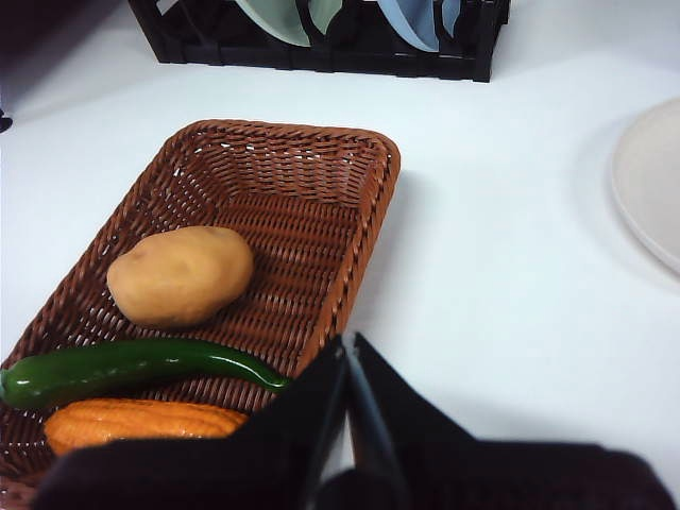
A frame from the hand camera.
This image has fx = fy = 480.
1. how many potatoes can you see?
there is one potato.
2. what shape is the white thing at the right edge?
it looks round.
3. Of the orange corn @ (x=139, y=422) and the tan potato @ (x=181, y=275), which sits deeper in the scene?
The tan potato
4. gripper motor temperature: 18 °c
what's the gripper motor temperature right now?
18 °c
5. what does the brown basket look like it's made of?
woven wicker or something like it
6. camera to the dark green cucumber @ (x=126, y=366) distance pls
About 11.1 inches
